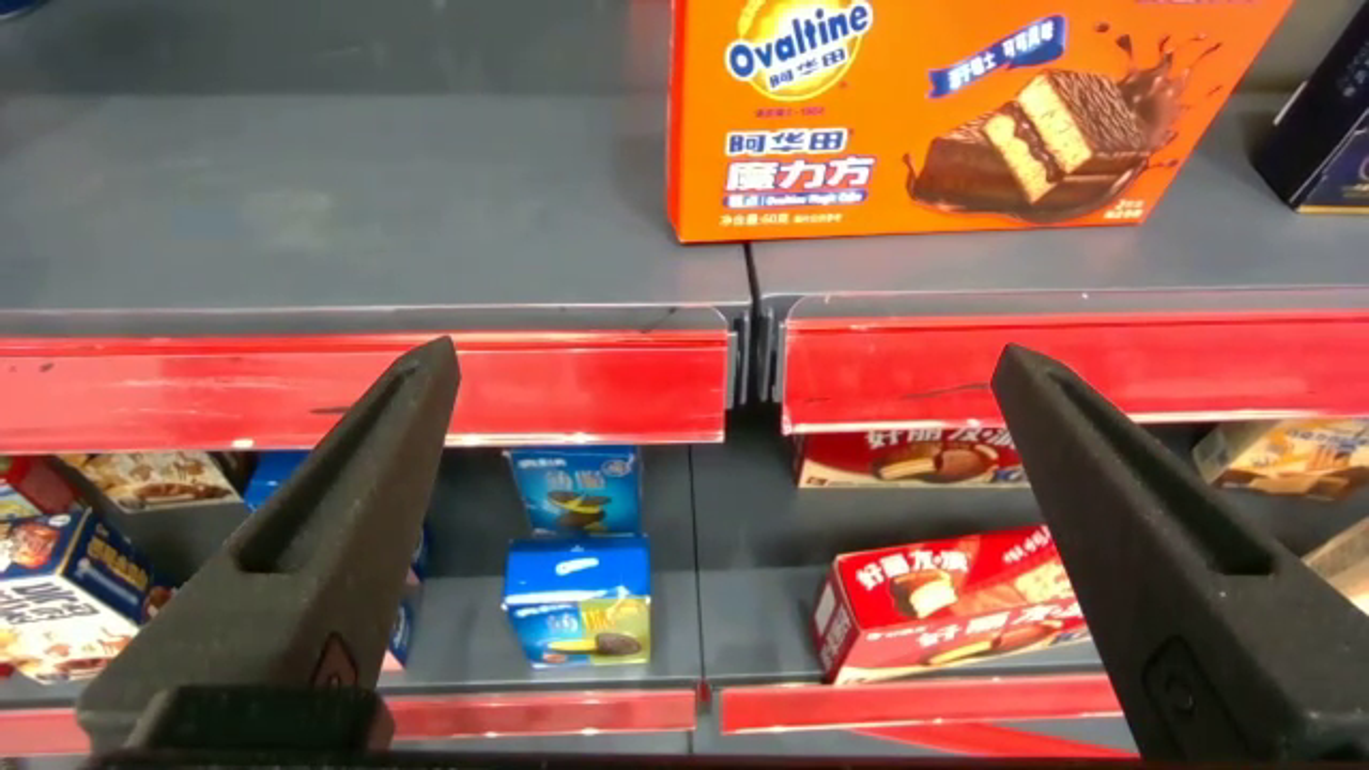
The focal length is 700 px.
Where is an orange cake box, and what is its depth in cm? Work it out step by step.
Location: (882, 116)
Opposite edges: (670, 120), (1209, 120)
Span in pixels = 1209 - 670 = 539 px
Physical span ≈ 17.4 cm
Distance = focal length × physical span / span in pixels = 700 × 17.4 / 539 = 22.6 cm
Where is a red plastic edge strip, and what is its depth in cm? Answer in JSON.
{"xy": [108, 394], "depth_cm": 22.7}
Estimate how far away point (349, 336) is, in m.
0.227
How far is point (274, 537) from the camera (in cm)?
8.1
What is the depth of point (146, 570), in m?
0.505
